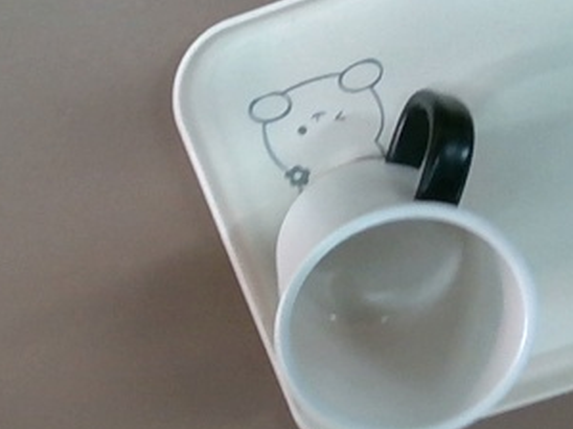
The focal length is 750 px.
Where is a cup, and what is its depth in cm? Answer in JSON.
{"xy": [405, 313], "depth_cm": 35.2}
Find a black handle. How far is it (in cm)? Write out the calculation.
Pixel: (435, 131)
Opposite edges: (417, 198), (448, 95)
Apparent size = sqrt((448 - 417)**2 + (198 - 95)**2) = 108 px
Actual size ~ 4.0 cm
Depth = focal length * actual size / apparent size = 750 * 4.0 / 108 = 27.8 cm
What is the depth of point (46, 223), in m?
0.34
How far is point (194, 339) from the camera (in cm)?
35.9
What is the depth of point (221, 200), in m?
0.33
